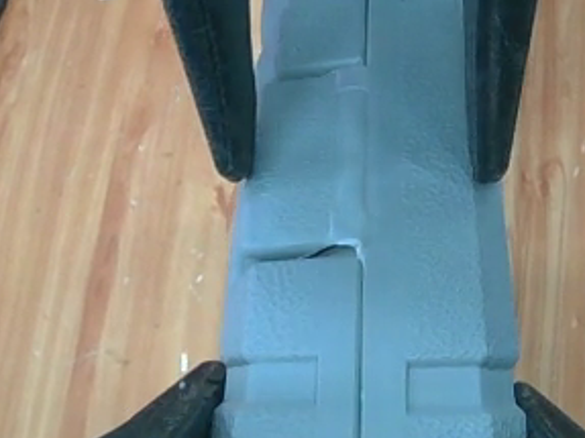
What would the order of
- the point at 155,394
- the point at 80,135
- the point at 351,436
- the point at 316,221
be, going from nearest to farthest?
1. the point at 351,436
2. the point at 316,221
3. the point at 155,394
4. the point at 80,135

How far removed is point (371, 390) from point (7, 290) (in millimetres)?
338

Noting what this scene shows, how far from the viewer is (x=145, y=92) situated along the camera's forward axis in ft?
1.38

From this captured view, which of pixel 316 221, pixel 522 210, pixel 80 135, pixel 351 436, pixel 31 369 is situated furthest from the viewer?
pixel 80 135

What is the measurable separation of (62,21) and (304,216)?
378 millimetres

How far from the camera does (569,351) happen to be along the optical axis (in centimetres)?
27.8

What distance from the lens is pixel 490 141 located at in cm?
12.4

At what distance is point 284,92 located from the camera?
0.15 m

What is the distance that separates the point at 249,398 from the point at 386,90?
2.44 inches

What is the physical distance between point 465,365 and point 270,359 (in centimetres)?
2.8

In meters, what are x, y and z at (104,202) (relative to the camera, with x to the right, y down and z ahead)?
(-0.091, -0.007, 0.404)

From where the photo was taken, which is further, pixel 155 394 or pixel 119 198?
pixel 119 198

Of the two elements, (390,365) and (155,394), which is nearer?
(390,365)

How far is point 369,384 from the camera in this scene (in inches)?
4.32

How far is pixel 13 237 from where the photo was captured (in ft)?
1.39

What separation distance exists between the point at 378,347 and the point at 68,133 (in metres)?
0.35

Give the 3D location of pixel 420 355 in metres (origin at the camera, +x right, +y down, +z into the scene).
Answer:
(0.018, 0.020, 0.112)

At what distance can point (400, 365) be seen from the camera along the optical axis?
0.11 metres

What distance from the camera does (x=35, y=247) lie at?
0.41 metres

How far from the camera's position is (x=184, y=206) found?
1.249 feet

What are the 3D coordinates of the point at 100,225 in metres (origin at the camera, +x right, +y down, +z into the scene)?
(-0.092, 0.004, 0.399)

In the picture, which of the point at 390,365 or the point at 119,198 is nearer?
the point at 390,365

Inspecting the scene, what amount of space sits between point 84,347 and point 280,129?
0.26 m
